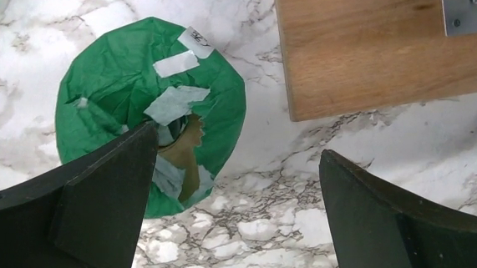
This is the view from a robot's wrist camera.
**Question:** Is the wooden board at (366, 45) currently to the right of your hand?
**Answer:** Yep.

**Question:** left or right: which way does the wooden board at (366, 45) go to reach the green-wrapped paper towel roll?
**Answer:** Left.

**Question:** quick depth q: does the wooden board at (366, 45) need to go farther from the cam or closer to the cam to get to the green-wrapped paper towel roll?
**Answer:** Closer.

